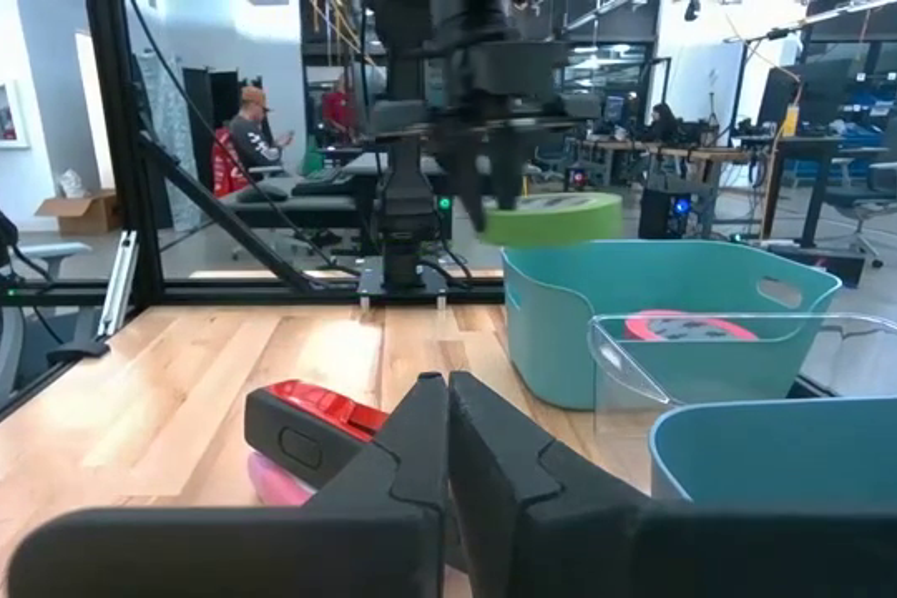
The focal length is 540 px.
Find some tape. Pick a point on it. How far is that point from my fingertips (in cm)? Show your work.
Where the fingertips would meet: pixel (451, 395), depth ≈ 10.9 cm
Tape: pixel (555, 218), depth ≈ 41.0 cm
Ahead = object depth - fingertip depth = 41.0 - 10.9 = 30.1 cm
Right of the fingertips ≈ 10.9 cm
Down from the fingertips ≈ -8.3 cm
Distance = √(ahead² + right² + down²) = √(30.1² + 10.9² + (-8.3)²) = 33.1 cm
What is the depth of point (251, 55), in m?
4.934
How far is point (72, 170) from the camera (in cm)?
491.0
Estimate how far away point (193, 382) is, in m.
0.550
